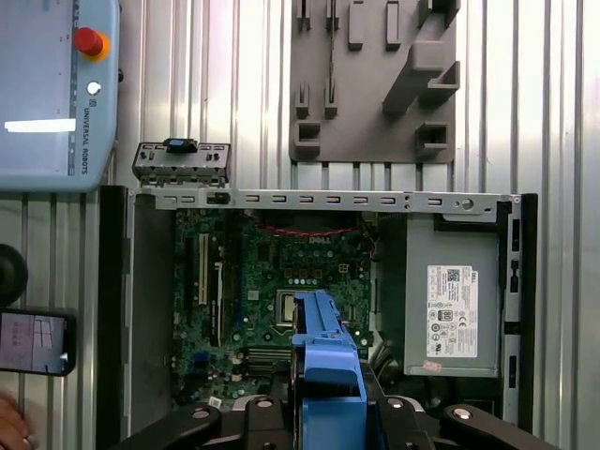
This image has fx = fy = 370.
Seen from the camera, the white sticker at (450, 300) lies at a depth of 12in.
The depth of the point at (181, 283) is 18in.
Seen from the camera, the point at (130, 210) lies at a depth of 12in.
In this photo, of the point at (249, 305) and the point at (108, 227), the more distant one is the point at (249, 305).
